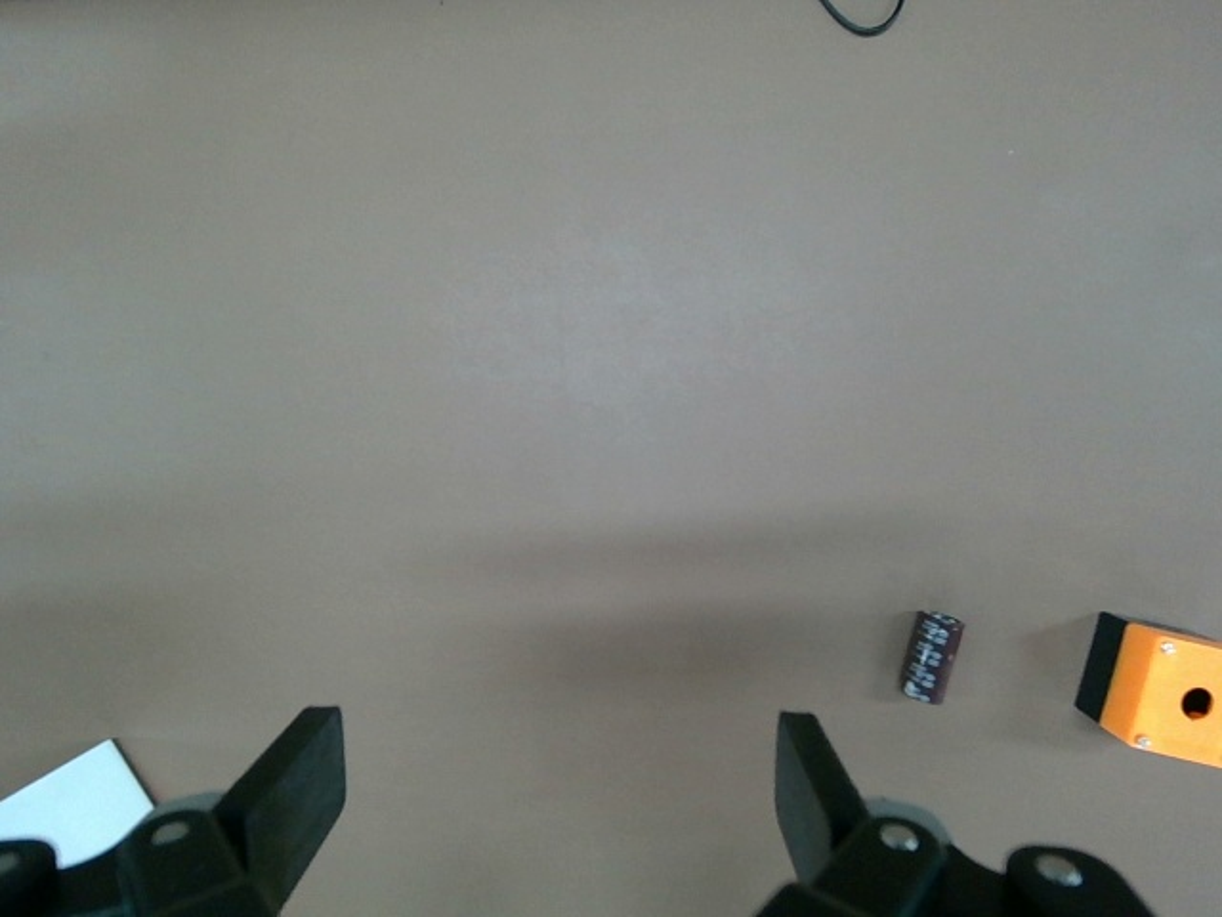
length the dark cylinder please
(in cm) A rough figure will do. It comes to about 6 cm.
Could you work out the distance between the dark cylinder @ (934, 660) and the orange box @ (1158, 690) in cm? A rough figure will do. It comes to 14 cm.
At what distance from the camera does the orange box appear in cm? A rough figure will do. Approximately 48 cm.
